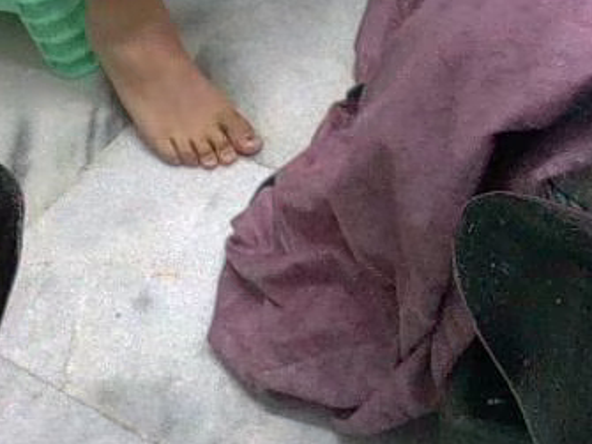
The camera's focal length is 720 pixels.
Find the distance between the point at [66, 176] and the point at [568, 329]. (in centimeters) 76.0
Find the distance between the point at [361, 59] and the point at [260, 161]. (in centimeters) 16.2
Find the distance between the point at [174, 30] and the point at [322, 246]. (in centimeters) 32.6
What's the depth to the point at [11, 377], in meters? 0.653
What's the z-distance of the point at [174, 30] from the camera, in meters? 0.726
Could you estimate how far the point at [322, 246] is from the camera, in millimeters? 533
